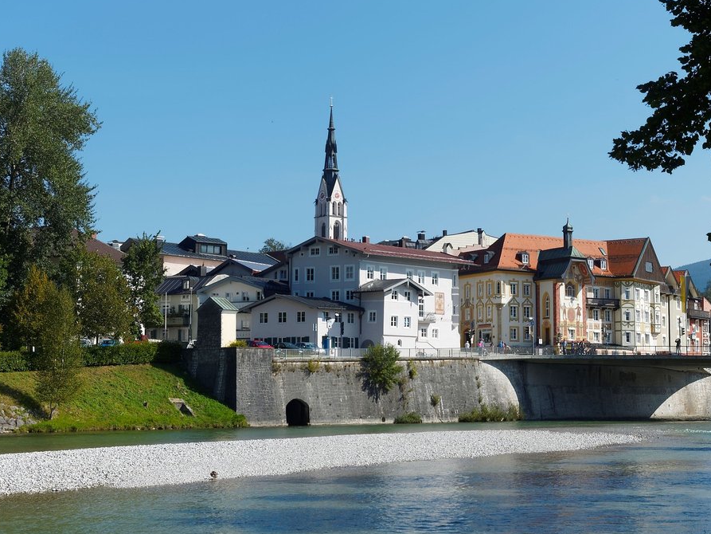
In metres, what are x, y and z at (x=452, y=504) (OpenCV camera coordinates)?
(2.75, 6.70, 29.01)

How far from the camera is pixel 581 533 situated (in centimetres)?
2362

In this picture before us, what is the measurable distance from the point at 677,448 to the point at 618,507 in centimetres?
2407

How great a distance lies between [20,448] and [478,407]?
40025 mm

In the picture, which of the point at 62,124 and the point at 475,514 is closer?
the point at 475,514

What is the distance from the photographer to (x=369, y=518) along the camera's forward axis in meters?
26.3

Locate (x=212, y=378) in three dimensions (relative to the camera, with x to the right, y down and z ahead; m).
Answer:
(-9.57, 7.52, 69.57)

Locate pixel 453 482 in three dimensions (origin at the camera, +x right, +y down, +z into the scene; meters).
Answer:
(3.29, 7.23, 34.41)

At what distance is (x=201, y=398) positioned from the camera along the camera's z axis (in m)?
68.0

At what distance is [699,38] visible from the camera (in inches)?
654

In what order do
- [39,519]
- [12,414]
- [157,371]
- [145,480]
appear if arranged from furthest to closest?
[157,371] > [12,414] > [145,480] > [39,519]

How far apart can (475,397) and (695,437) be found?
2254 cm

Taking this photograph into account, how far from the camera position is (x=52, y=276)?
73.7m

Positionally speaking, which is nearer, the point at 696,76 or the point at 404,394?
the point at 696,76

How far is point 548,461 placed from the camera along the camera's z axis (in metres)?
42.8

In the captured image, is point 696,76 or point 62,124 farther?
point 62,124

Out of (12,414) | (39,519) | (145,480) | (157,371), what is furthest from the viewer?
(157,371)

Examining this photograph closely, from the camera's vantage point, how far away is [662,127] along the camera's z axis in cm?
1761

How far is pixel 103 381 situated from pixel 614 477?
39419 millimetres

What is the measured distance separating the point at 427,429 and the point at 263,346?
1387cm

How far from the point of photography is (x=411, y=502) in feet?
96.9

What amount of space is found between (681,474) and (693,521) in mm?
12313

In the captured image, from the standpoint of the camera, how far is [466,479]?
3552 cm
